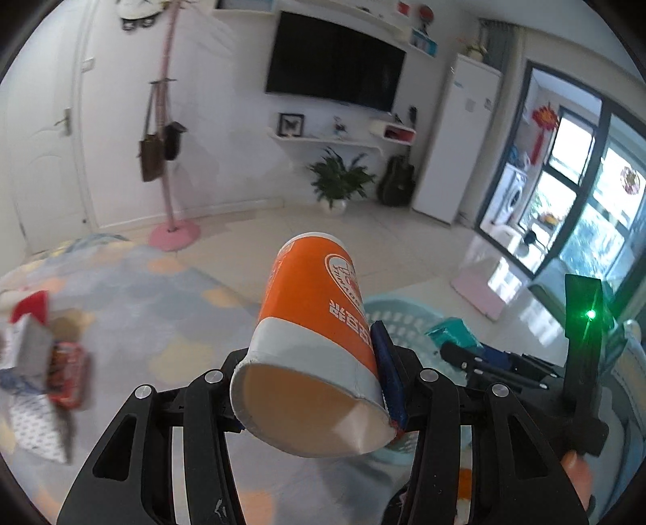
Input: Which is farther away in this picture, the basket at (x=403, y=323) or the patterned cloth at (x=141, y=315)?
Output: The basket is the farther one.
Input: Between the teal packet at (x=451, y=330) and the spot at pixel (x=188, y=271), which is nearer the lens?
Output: The nearer one is the teal packet at (x=451, y=330).
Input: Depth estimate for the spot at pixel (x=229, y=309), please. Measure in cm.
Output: 22.8 cm or so.
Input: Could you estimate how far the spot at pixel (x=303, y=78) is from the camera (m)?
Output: I'd say 1.299 m.
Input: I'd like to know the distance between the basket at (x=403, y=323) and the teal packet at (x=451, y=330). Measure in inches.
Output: approx 8.2 in
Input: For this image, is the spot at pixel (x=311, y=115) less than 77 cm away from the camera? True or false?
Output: false
